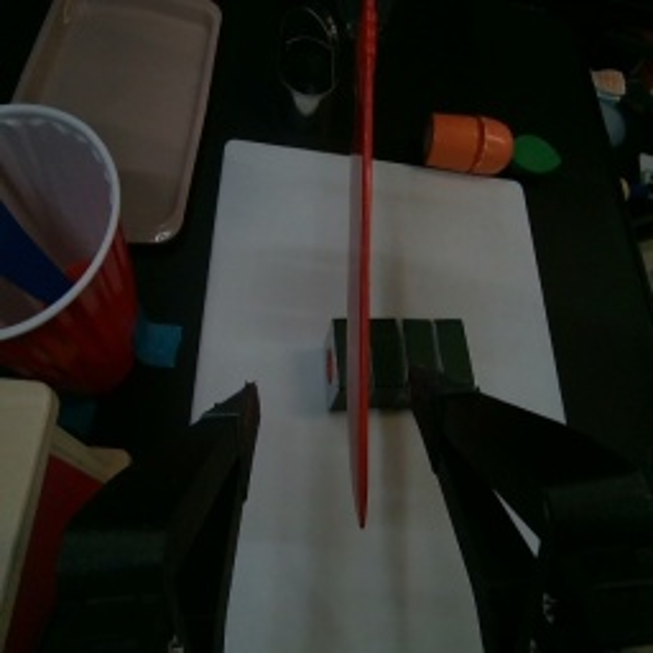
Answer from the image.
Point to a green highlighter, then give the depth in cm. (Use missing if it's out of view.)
missing
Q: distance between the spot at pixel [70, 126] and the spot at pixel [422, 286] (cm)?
26.4
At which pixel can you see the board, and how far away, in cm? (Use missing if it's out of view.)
[281, 256], 33.1 centimetres
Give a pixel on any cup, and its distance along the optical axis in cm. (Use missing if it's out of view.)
[67, 230], 25.9 centimetres
